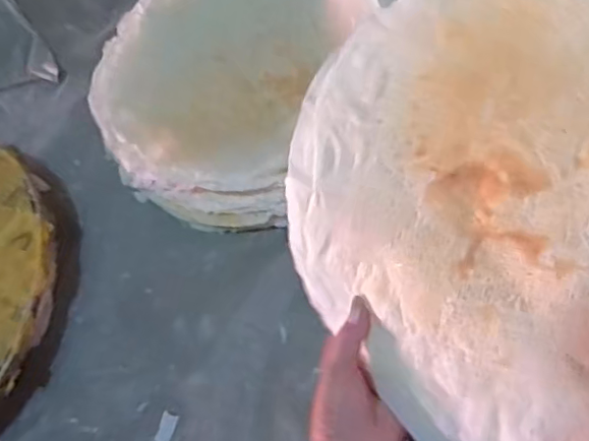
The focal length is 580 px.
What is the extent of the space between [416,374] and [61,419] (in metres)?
0.389

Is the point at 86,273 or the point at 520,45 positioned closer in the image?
the point at 520,45

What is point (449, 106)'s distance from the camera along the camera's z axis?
1.299 feet

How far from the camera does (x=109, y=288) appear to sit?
690 millimetres

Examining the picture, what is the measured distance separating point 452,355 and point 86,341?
0.418 meters

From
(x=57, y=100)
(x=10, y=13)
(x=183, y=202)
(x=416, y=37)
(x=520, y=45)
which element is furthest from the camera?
(x=10, y=13)

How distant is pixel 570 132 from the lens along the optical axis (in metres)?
0.346

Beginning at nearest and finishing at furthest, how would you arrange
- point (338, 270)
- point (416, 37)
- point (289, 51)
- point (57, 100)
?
point (416, 37)
point (338, 270)
point (289, 51)
point (57, 100)

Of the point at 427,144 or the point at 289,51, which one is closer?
the point at 427,144

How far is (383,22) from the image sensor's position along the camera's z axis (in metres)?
0.425

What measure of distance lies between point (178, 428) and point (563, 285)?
41.1 cm

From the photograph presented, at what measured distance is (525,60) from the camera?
36.2 centimetres

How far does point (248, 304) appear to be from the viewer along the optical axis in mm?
632

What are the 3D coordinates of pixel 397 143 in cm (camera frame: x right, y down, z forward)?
(7.7, -5.7, 42.3)

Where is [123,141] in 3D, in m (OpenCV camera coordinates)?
(-0.172, -0.085, 0.669)

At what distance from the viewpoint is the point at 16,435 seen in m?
0.653

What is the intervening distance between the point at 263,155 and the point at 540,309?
357mm

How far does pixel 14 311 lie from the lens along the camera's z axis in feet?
2.075

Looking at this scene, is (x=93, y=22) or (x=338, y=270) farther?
(x=93, y=22)

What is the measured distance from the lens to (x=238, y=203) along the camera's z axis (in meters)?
0.627

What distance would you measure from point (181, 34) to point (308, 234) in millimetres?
387

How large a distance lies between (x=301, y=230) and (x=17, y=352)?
31.4 cm

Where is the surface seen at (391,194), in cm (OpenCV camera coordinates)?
(7.3, -1.9, 42.5)
